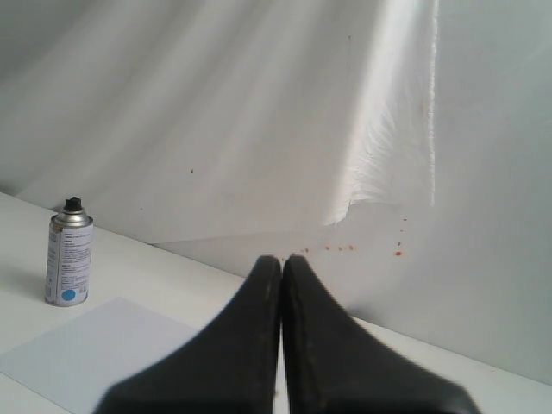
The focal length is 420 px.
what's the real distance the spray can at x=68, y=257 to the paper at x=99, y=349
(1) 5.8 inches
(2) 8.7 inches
1
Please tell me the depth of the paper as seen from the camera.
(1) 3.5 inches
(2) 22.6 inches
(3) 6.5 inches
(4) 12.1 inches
2
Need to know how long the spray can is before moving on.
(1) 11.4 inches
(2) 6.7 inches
2
